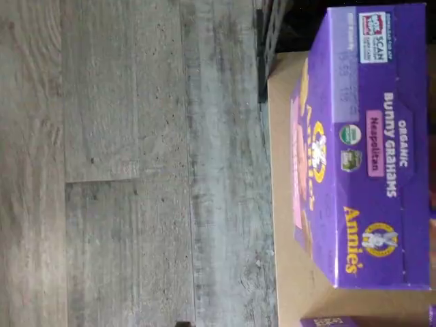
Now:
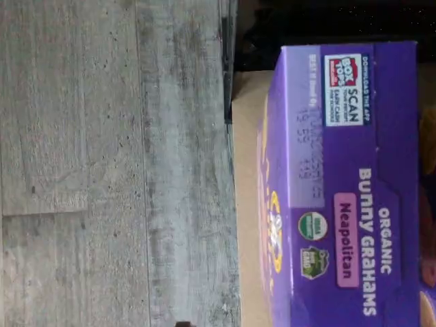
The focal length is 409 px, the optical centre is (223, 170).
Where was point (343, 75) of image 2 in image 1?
[372, 27]
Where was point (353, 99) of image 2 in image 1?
[380, 43]
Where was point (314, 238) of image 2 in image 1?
[351, 143]
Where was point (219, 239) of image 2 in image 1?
[253, 204]
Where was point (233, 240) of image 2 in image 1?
[265, 204]
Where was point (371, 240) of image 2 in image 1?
[393, 143]
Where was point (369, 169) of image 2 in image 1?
[391, 93]
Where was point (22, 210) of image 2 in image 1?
[83, 178]
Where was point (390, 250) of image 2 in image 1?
[407, 150]
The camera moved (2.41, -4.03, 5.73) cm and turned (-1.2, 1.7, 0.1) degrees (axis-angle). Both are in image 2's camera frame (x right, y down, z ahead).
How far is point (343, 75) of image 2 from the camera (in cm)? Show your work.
In image 1: (372, 27)
Lens distortion: small
With the camera's turn undone = (372, 27) rotated by (1.2, -1.7, -0.1) degrees = (359, 19)
Disparity in y = 19 − 75 = -56 px
Pixels from centre = 19 − 170 = -151 px
Depth = (focal length × move down − pixels from centre × move ahead) / disparity = (409 × (-4.03) − (-151) × 5.73) / (-56) = (-1648.27 − (-865.23)) / (-56) = -783.04 / (-56) = 14.0 cm
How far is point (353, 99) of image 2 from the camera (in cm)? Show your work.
In image 1: (380, 43)
Lens distortion: small
With the camera's turn undone = (380, 43) rotated by (1.2, -1.7, -0.1) degrees = (367, 35)
Disparity in y = 35 − 99 = -64 px
Pixels from centre = 35 − 170 = -135 px
Depth = (focal length × move down − pixels from centre × move ahead) / disparity = (409 × (-4.03) − (-135) × 5.73) / (-64) = (-1648.27 − (-773.55)) / (-64) = -874.72 / (-64) = 13.7 cm
